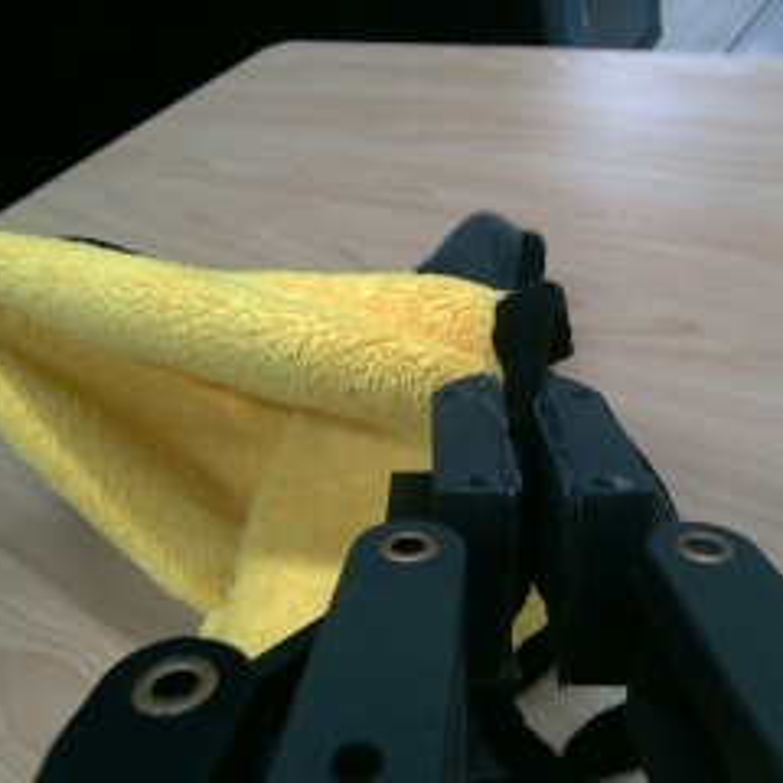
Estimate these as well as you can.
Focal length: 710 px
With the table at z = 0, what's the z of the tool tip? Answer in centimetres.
10.6 cm
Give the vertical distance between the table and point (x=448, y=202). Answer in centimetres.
0.0 cm
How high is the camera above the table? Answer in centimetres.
19.0 cm
